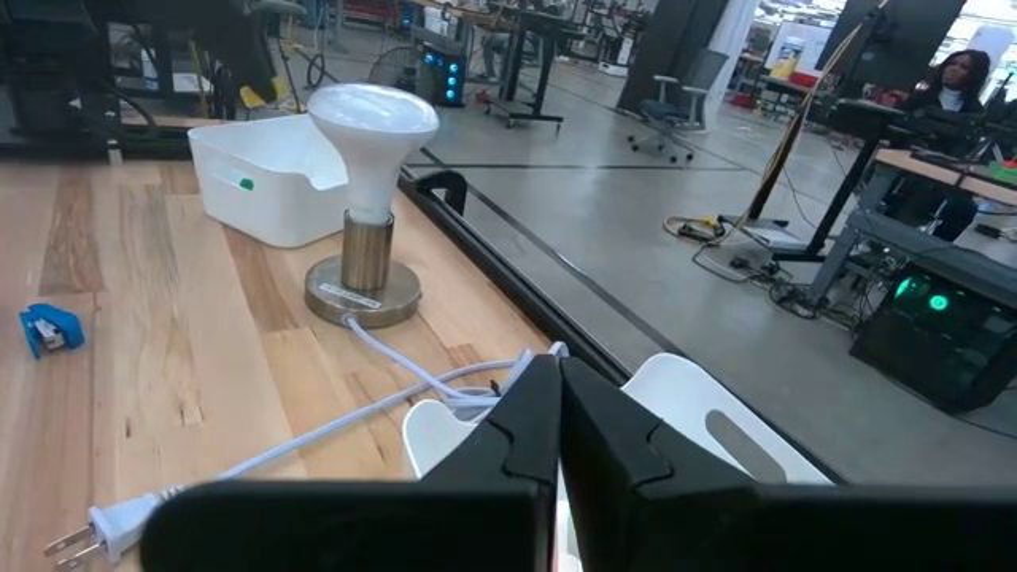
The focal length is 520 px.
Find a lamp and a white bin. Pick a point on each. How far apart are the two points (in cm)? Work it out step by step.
Lamp: at (375, 119), depth ~ 35.3 cm
White bin: at (270, 173), depth ~ 45.5 cm
Difference across the image ~ 12.0 cm
Depth difference = 45.5 - 35.3 = 10.2 cm
Total distance = sqrt(difference across the image**2 + depth difference**2) = sqrt(12.0**2 + 10.2**2) = 15.7 cm
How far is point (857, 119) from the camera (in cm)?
255.9
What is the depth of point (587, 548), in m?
0.078
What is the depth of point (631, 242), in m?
3.040
